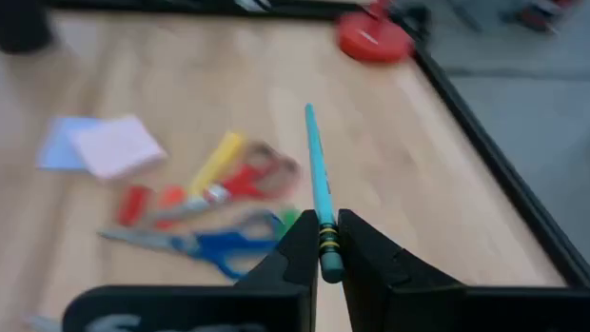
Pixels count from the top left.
| further back: pixel x=121, y=61 or pixel x=532, y=208 | Pixel x=121, y=61 |
| further back: pixel x=523, y=152 or pixel x=416, y=170 | Pixel x=523, y=152 |
| measured distance pixel x=121, y=61 to pixel x=331, y=189 | 37.8 centimeters |
| camera range to pixel x=566, y=278 | 34.7 centimeters |
